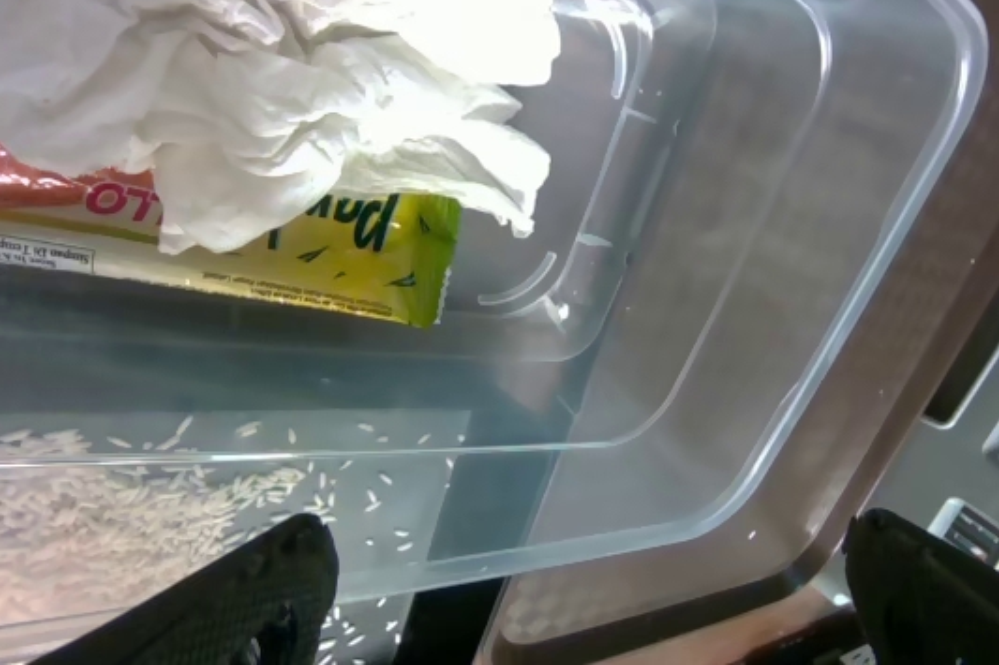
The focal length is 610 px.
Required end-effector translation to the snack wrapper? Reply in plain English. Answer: The move is 2.2 inches left, 0.8 inches up and 2.9 inches forward.
